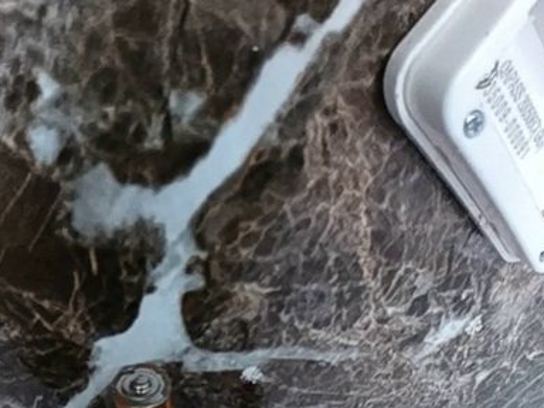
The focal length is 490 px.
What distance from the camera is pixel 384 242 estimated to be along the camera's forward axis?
0.08 m

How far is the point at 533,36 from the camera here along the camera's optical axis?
0.07 meters

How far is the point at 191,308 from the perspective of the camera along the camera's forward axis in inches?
3.01

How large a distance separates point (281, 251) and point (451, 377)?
6.9 cm

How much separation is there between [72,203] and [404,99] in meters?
0.05

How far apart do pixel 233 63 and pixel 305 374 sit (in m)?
0.06

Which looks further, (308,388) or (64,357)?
(308,388)

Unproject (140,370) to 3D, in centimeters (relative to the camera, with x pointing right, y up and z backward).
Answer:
(-2.1, -2.8, -7.5)

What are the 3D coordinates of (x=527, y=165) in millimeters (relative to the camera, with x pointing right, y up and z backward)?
(47, 7, -82)

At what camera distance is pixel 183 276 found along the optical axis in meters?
0.07

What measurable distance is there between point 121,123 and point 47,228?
0.72 inches

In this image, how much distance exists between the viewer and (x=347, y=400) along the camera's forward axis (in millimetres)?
103

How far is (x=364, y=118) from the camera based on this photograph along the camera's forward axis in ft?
0.23

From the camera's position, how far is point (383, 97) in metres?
0.07

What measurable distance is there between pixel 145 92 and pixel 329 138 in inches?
1.08

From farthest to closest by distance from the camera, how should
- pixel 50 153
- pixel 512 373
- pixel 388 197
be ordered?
pixel 512 373
pixel 388 197
pixel 50 153

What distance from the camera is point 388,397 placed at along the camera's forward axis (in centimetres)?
10.9

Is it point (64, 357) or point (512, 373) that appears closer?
point (64, 357)

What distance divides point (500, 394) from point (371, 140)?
105 millimetres

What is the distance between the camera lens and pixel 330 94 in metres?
0.07

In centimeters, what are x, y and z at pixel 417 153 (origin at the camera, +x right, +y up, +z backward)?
(2.4, 0.8, -7.8)

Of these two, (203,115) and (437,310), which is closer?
(203,115)

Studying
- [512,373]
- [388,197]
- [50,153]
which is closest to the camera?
[50,153]
